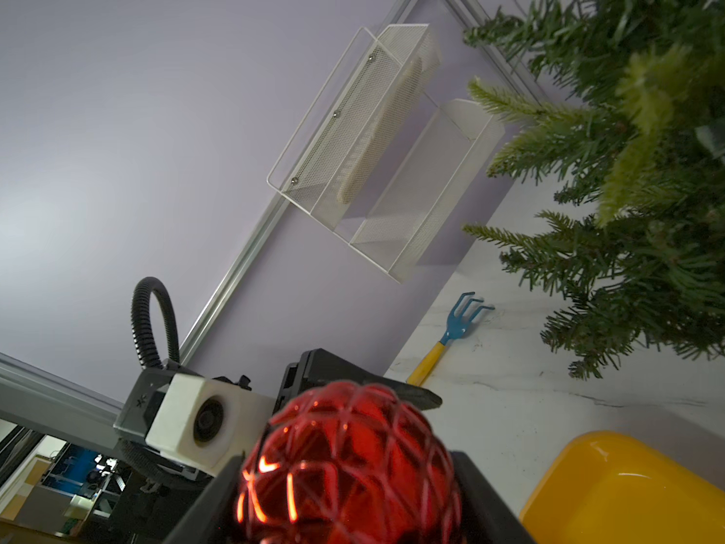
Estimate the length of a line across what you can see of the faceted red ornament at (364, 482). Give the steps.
True size ≈ 4.7 cm
Endpoints: (239, 482), (456, 482)
Apparent size = 456 - 239 = 217 px
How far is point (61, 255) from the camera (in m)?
0.584
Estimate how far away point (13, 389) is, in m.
0.604
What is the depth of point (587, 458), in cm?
33.1
